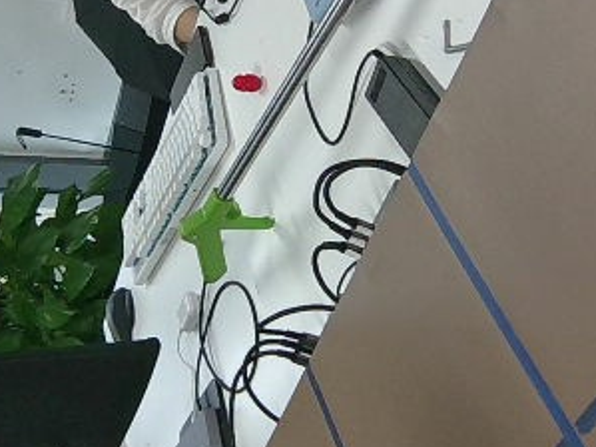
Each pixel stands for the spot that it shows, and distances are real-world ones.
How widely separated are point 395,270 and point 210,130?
0.56 metres

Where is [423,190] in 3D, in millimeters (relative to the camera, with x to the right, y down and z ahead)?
(92, -25, 687)

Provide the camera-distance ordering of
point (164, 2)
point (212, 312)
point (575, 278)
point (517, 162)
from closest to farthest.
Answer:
point (575, 278) → point (517, 162) → point (212, 312) → point (164, 2)

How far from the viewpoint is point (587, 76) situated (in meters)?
0.54

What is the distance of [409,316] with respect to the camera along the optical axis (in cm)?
70.4

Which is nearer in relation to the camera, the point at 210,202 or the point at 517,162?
the point at 517,162

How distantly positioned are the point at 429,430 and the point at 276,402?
0.36 meters

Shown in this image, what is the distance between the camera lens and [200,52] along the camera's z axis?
4.314ft

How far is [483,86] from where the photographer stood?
62.2 cm

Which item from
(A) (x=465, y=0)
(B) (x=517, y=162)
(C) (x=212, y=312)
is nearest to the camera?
(B) (x=517, y=162)

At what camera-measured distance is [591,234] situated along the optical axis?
536 mm

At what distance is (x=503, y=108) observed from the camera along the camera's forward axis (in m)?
0.60

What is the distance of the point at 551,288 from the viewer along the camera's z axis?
568 mm

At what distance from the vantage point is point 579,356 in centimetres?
54.6

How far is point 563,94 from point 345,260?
1.207 feet

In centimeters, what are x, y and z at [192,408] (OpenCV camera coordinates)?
(-14.8, 25.6, 131.8)

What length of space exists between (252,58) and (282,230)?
234 mm

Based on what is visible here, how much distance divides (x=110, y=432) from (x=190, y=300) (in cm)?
26.5

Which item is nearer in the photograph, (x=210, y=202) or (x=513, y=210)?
(x=513, y=210)

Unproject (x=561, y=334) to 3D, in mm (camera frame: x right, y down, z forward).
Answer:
(154, 64, 559)

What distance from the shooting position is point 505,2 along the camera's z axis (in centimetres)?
59.9

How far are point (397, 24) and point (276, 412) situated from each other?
43.5 cm

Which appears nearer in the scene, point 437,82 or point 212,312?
point 437,82
